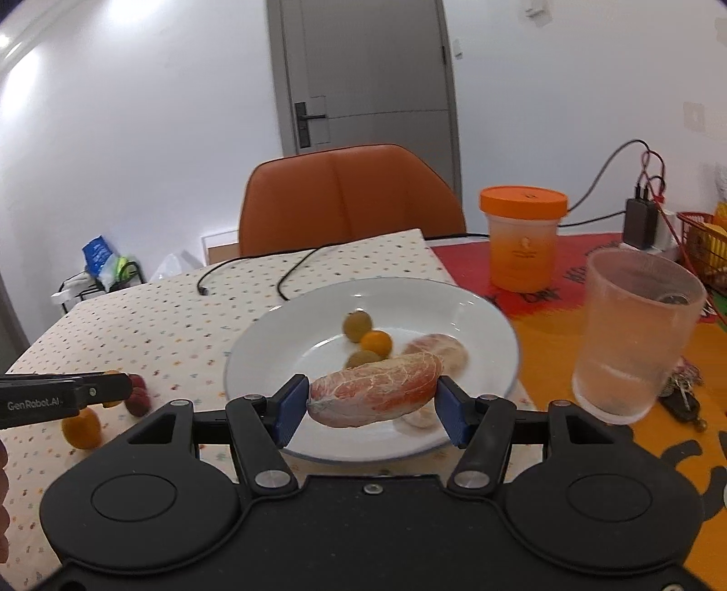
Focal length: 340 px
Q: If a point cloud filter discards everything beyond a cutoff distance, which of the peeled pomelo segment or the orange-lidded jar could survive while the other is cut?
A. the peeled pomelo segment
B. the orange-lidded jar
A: A. the peeled pomelo segment
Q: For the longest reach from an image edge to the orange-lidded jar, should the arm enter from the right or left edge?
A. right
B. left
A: B. left
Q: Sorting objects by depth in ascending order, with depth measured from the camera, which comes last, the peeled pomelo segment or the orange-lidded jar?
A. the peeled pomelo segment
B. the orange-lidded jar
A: B. the orange-lidded jar
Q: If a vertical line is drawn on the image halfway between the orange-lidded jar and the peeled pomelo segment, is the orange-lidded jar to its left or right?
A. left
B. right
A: B. right
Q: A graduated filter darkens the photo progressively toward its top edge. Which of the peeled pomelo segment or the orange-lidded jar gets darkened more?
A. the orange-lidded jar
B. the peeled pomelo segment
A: A. the orange-lidded jar
